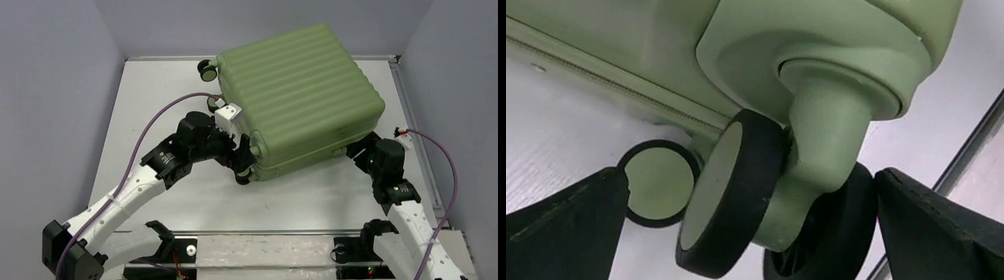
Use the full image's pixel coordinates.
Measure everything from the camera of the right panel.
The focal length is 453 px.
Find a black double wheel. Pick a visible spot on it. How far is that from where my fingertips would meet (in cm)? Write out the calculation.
Where the fingertips would meet: pixel (749, 167), depth ≈ 14.9 cm
Black double wheel: pixel (741, 209), depth ≈ 12.7 cm
Forward = object depth − fingertip depth = 12.7 − 14.9 = -2.2 cm
Right of the fingertips ≈ -0.1 cm
Down from the fingertips ≈ 0.9 cm
Total distance = √(forward² + right² + down²) = √((-2.2)² + (-0.1)² + 0.9²) = 2.4 cm
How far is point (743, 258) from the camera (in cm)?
34.2
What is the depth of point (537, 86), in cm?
31.5
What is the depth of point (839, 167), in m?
0.133
